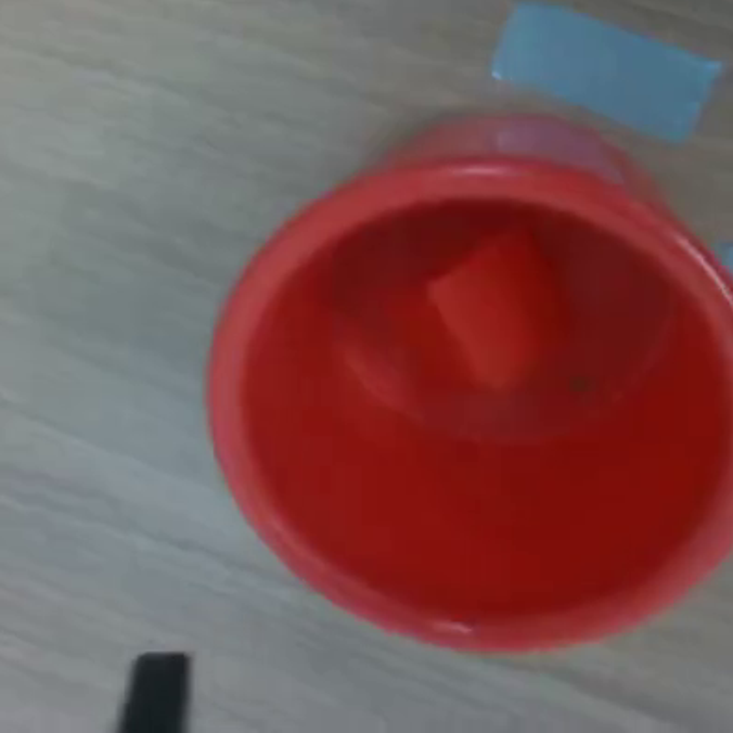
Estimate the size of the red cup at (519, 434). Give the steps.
True size ≈ 9.2 cm
Endpoints: (323, 198), (662, 606)
Size in pixels = √((662 − 323)² + (606 − 198)²) = 530 px
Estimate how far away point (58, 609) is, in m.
0.329
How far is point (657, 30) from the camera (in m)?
0.234
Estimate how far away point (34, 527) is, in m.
0.320
